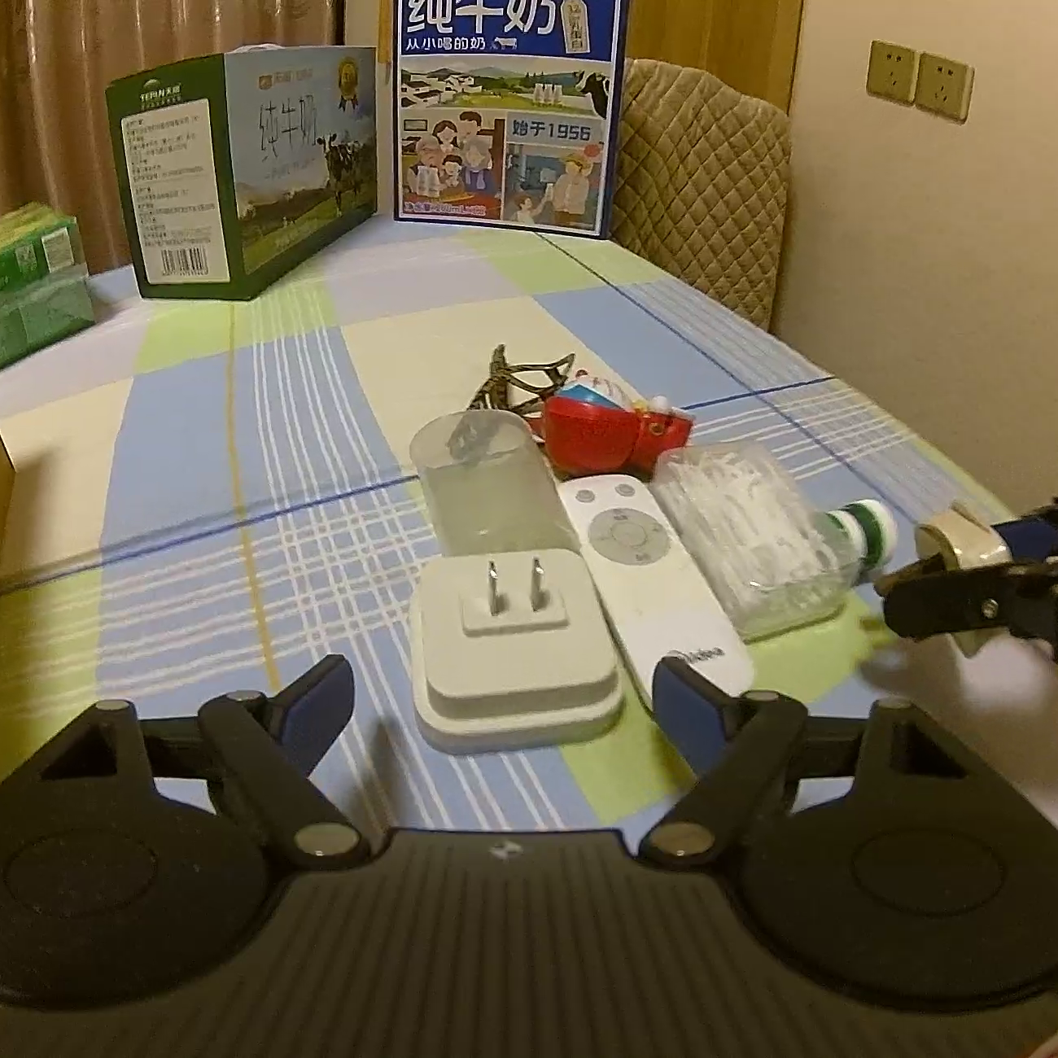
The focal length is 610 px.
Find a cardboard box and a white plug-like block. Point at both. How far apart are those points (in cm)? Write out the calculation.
Cardboard box: pixel (242, 155), depth: about 36.0 cm
White plug-like block: pixel (513, 652), depth: about 17.3 cm
Gap across the image: about 36.3 cm
Depth gap = 36.0 - 17.3 = 18.7 cm
Distance = sqrt(gap across the image^2 + depth gap^2) = sqrt(36.3^2 + 18.7^2) = 40.8 cm
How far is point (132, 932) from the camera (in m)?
0.040
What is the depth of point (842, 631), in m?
0.215
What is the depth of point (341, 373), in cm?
34.5
